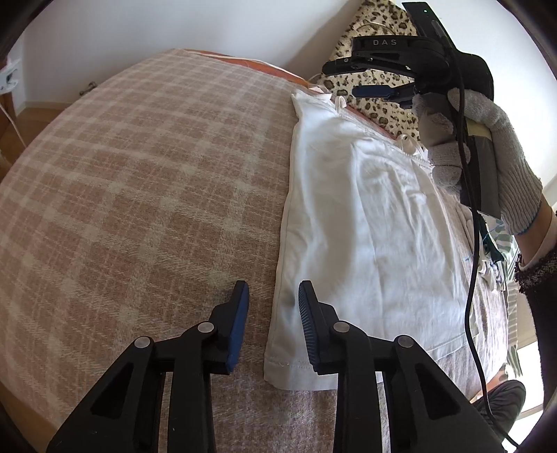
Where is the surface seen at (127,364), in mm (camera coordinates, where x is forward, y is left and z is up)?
(51, 52, -47)

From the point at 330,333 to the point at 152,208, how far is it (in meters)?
0.126

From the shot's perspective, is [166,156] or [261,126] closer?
[166,156]

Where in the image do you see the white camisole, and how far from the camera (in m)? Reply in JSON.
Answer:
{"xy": [365, 223], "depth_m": 0.185}

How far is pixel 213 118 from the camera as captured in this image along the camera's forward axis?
7.56 inches

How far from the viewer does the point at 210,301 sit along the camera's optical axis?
10.9cm

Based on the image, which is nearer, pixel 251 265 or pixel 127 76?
pixel 251 265

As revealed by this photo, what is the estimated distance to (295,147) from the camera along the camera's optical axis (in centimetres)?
20.6

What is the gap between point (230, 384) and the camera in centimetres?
8.8

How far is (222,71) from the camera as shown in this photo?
27.1 cm

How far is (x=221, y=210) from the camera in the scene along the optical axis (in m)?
0.143

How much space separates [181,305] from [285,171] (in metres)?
0.139

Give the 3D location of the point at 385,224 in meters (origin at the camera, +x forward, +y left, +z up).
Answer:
(0.200, -0.112, 0.007)

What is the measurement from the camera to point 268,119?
226mm

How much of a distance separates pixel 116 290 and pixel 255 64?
0.461 metres

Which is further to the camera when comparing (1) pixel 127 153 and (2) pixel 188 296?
(1) pixel 127 153

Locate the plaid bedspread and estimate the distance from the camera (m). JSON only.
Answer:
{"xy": [139, 174], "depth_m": 0.133}

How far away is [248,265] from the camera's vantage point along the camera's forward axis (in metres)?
0.129

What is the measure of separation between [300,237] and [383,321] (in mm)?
94
